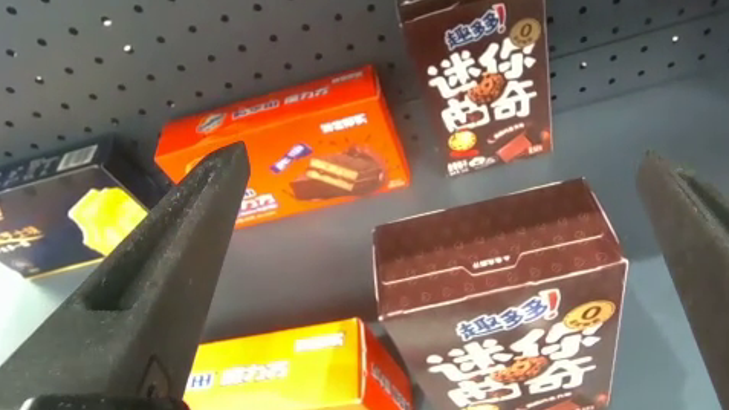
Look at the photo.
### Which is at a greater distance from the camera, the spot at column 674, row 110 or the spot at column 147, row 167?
The spot at column 147, row 167 is the farther one.

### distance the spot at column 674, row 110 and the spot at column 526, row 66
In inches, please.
About 5.9 inches.

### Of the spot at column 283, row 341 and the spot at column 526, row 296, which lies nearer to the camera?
Pretty sure it's the spot at column 526, row 296.

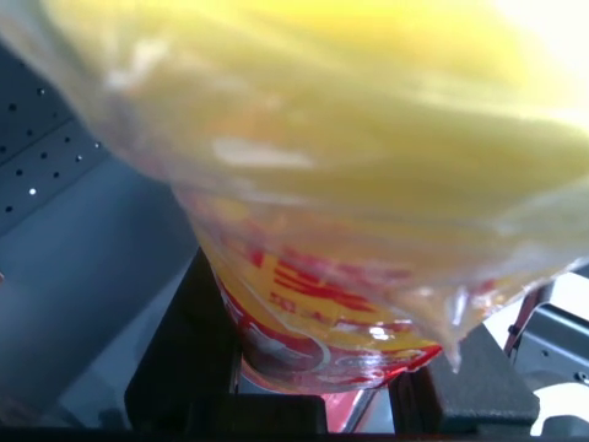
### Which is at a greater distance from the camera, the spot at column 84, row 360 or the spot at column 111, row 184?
The spot at column 111, row 184 is the farther one.

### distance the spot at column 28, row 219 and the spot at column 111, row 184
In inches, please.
About 3.0 inches.

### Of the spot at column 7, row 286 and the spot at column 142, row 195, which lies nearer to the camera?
Pretty sure it's the spot at column 7, row 286.

